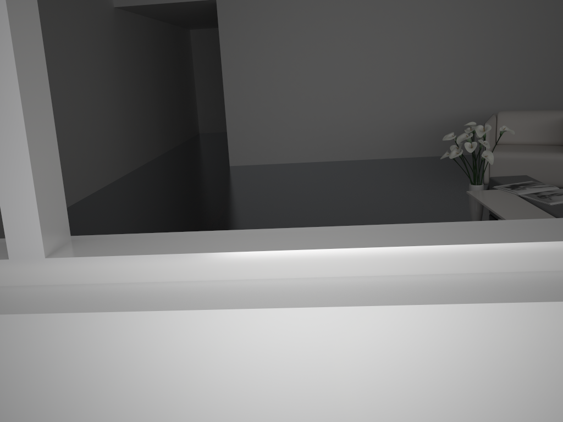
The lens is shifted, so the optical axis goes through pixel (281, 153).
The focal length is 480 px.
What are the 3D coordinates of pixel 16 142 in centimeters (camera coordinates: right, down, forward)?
(-53, -2, 98)

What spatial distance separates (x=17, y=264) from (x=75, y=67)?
488 centimetres

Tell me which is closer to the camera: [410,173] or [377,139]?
[410,173]

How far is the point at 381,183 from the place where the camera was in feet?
17.3

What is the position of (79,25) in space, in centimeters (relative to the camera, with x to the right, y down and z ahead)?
(-232, -146, 556)

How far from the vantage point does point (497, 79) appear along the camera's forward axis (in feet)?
20.8

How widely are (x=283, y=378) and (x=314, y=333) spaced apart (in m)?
0.17

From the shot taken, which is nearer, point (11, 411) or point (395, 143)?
point (11, 411)

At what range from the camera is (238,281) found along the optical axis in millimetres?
983

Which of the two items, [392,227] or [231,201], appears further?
[231,201]

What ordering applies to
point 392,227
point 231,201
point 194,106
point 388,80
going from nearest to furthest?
point 392,227, point 231,201, point 388,80, point 194,106

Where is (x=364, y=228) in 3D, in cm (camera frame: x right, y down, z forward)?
(21, 20, 126)

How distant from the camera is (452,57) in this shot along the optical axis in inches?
250

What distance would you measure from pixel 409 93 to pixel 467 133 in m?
2.90

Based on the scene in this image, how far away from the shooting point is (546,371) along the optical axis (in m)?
1.31

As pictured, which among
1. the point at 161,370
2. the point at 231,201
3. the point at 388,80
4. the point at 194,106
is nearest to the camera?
the point at 161,370

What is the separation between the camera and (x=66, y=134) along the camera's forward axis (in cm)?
516

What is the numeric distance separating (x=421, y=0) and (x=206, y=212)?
3937mm

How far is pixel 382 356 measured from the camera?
134 cm

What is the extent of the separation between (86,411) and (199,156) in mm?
6389

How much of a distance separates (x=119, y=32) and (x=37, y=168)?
20.3 ft

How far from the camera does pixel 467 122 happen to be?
647 cm

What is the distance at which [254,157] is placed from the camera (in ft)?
22.2
